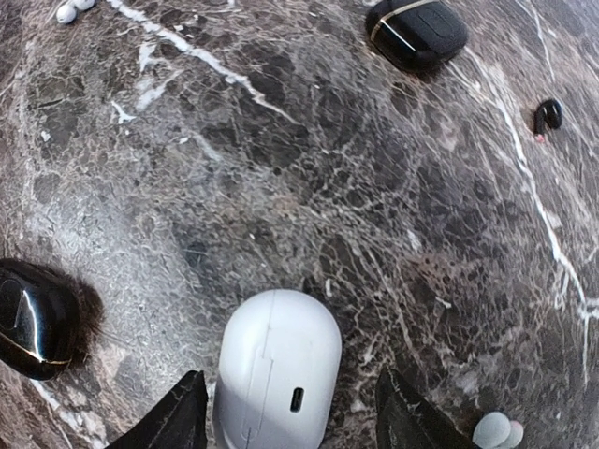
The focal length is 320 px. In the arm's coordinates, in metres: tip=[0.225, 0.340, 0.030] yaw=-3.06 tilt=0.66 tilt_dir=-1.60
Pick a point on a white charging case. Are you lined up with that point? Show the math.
White charging case: pixel (279, 347)
Going straight down, the gripper lands at: (291, 388)
Offset right in the picture ≈ -0.004 m
Offset up in the picture ≈ 0.014 m
Picture right, in the arm's axes = (cos(yaw), sin(yaw)) = (cos(-3.06), sin(-3.06)) = (-0.997, -0.082)
Picture up, in the arm's axes = (-sin(yaw), cos(yaw)) = (0.082, -0.997)
Move = offset right × picture right + offset up × picture up = -0.004 × (-0.997, -0.082) + 0.014 × (0.082, -0.997) = (0.005, -0.014) m
Goal = tip + move = (0.225, 0.340) + (0.005, -0.014) = (0.230, 0.326) m
Distance to move = √(0.005² + (-0.014)²) = 0.015 m
Lined up (within 0.02 m)? 0.015 < 0.02, so yes
